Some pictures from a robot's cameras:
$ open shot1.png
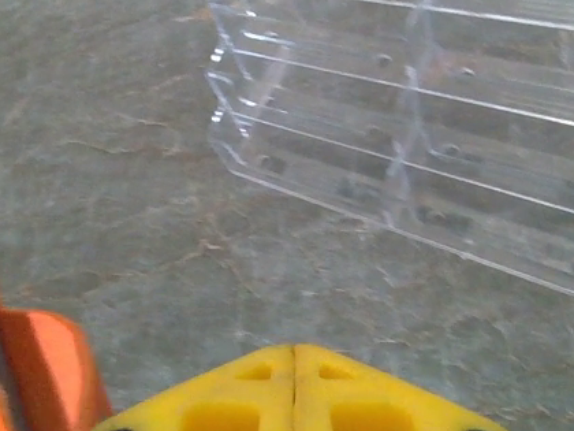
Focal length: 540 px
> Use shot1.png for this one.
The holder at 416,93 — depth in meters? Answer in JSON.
{"value_m": 0.256}
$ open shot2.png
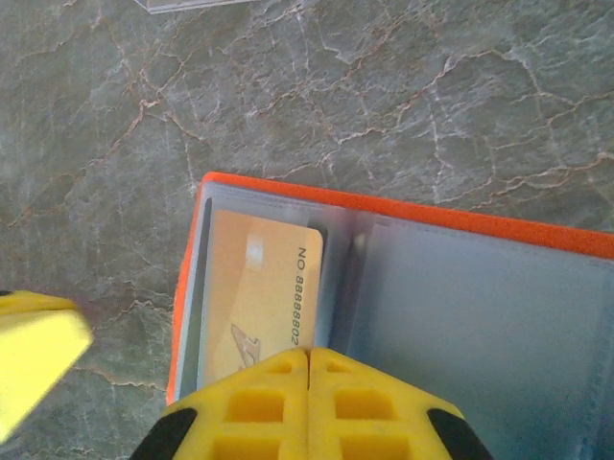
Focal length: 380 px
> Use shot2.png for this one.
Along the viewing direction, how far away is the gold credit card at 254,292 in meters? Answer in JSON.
{"value_m": 0.112}
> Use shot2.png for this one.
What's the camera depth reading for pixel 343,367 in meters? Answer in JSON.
{"value_m": 0.080}
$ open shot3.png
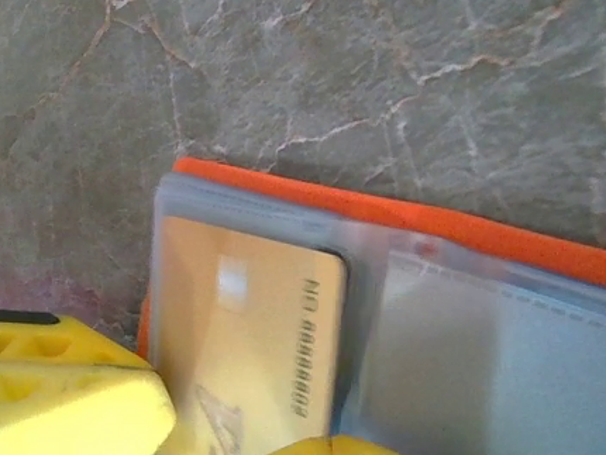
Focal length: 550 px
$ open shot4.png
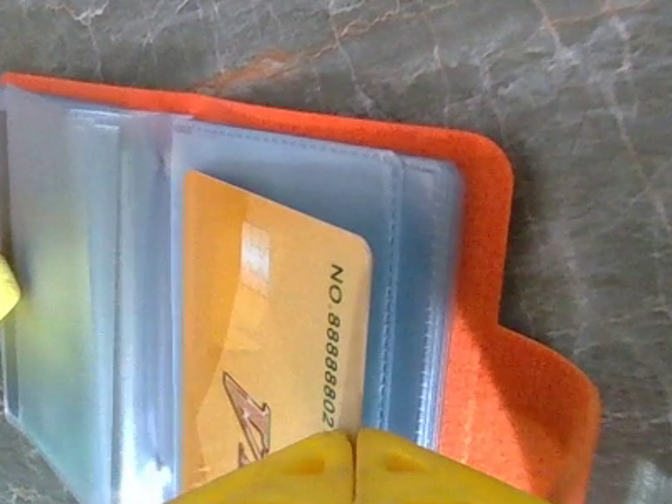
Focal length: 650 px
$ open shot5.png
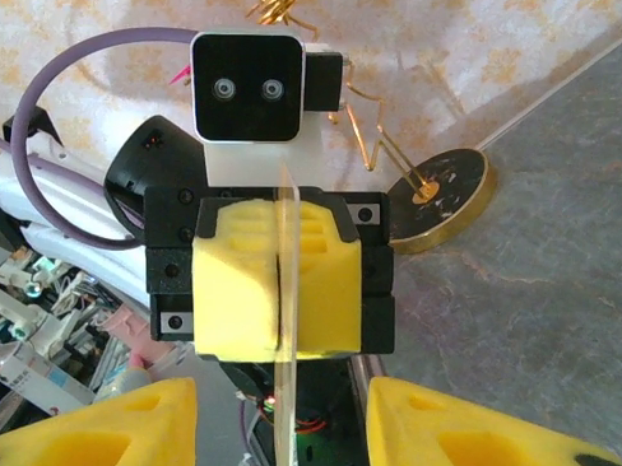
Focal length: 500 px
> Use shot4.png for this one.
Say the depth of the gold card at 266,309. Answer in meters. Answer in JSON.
{"value_m": 0.108}
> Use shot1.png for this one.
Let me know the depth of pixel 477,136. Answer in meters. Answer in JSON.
{"value_m": 0.246}
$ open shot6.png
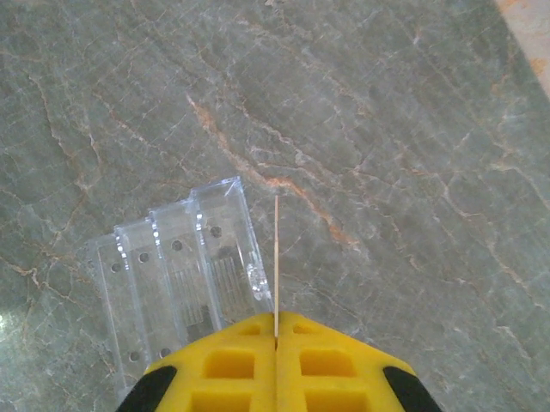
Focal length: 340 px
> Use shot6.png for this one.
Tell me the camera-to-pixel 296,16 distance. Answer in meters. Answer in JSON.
{"value_m": 0.293}
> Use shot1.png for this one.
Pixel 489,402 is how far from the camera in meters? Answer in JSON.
{"value_m": 0.213}
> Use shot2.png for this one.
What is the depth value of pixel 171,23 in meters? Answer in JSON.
{"value_m": 0.164}
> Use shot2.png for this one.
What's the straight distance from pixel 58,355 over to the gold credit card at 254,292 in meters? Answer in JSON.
{"value_m": 0.075}
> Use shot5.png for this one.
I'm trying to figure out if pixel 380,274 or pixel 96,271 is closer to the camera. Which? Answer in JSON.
{"value": "pixel 380,274"}
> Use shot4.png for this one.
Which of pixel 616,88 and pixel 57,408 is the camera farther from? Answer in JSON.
{"value": "pixel 57,408"}
